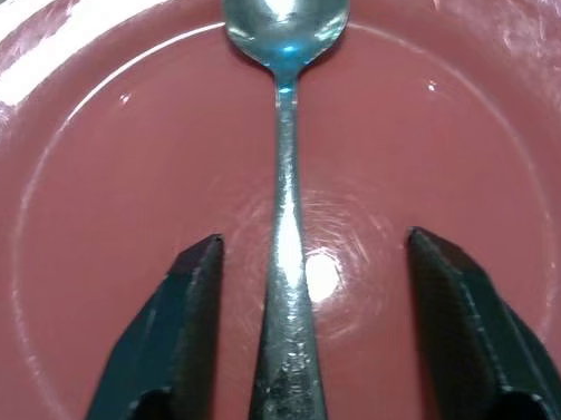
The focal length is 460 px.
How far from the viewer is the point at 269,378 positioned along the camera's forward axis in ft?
0.289

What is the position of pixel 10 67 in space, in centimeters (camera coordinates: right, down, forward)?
(-7.6, -4.0, 12.5)

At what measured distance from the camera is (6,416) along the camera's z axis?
0.094 metres

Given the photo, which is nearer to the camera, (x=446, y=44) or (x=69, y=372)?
(x=69, y=372)

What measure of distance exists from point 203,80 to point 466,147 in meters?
0.075

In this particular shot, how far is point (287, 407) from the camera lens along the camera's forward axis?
92 mm

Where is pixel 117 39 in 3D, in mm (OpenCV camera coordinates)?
(-48, -51, 133)

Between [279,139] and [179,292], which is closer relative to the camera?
[179,292]

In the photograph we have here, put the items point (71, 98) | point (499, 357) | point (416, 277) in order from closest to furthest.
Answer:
1. point (499, 357)
2. point (416, 277)
3. point (71, 98)

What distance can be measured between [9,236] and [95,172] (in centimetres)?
2.5

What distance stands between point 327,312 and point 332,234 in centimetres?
2.1

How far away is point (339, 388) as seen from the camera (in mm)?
94

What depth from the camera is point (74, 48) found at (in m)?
0.129

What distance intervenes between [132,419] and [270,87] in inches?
3.35

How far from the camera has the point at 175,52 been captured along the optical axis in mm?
134

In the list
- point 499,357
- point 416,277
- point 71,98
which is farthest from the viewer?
point 71,98

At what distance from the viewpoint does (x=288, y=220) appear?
11.0 centimetres

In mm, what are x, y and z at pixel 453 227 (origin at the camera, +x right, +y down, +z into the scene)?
(43, 4, 114)

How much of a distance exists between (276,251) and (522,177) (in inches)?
2.65

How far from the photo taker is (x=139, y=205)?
0.117 meters

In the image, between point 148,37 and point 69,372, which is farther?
point 148,37

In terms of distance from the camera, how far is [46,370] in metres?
0.101

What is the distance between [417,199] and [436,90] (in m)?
0.035
